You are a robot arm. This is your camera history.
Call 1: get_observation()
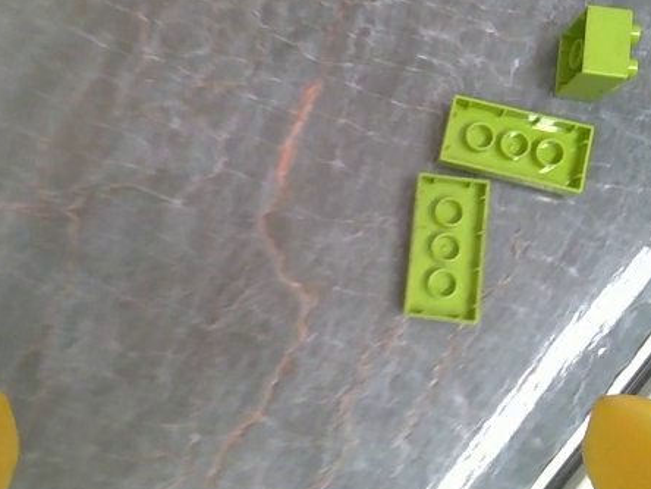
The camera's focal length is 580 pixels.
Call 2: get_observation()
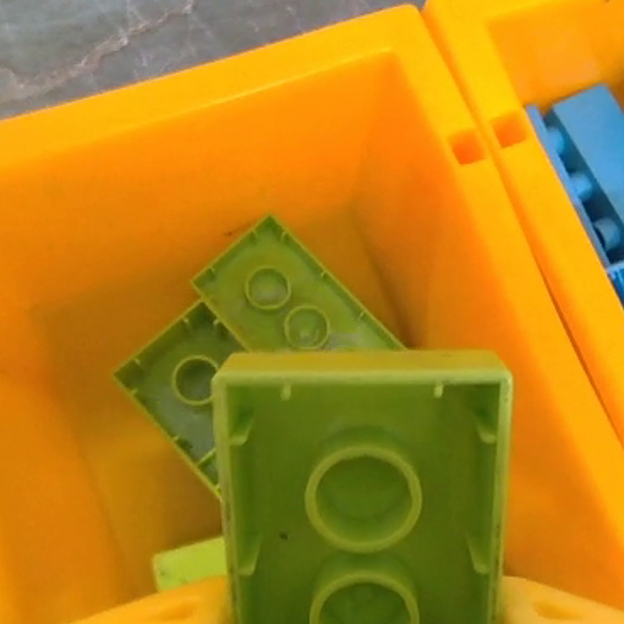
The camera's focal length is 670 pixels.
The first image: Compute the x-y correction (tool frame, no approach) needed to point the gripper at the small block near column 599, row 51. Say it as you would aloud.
right by thirteen centimetres, up by two centimetres
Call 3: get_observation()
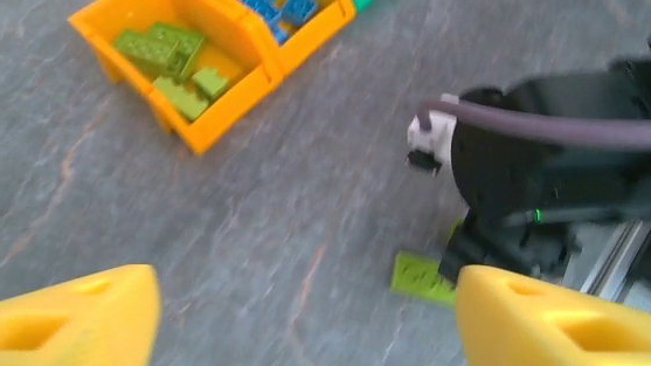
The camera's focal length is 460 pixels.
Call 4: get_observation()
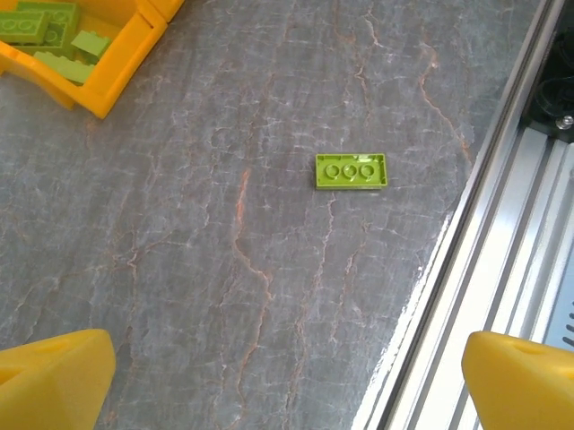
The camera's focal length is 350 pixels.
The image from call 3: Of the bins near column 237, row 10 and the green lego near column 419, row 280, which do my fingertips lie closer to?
the green lego
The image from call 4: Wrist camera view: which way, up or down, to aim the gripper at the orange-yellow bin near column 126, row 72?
up
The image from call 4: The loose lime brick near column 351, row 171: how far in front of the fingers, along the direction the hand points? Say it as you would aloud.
twenty-five centimetres
